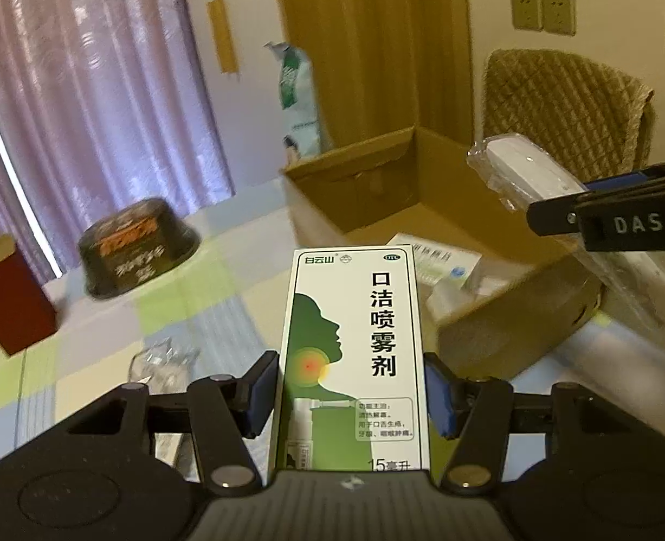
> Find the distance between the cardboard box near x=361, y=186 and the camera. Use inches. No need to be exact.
Close to 22 in.
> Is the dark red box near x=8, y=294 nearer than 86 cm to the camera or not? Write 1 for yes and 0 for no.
1
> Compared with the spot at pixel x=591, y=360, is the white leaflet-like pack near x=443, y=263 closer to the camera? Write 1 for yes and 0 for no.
0
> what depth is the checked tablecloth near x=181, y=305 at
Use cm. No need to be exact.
Roughly 52 cm.
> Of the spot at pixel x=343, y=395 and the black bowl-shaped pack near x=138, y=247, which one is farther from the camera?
The black bowl-shaped pack near x=138, y=247 is more distant.
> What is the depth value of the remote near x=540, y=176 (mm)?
The remote near x=540, y=176 sits about 203 mm away.
